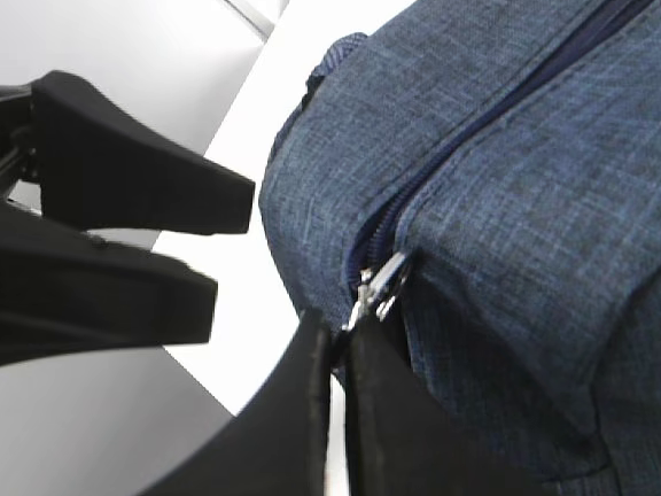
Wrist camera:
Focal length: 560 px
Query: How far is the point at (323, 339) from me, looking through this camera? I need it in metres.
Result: 0.102 m.
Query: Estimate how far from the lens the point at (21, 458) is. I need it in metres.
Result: 0.782 m.
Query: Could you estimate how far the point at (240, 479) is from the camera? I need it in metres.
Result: 0.064 m.
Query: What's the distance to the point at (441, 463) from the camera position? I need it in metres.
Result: 0.067 m.
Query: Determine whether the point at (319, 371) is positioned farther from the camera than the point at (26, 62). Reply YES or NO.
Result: NO.
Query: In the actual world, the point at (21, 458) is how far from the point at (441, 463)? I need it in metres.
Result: 0.872 m.
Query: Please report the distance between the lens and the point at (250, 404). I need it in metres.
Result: 0.082 m.
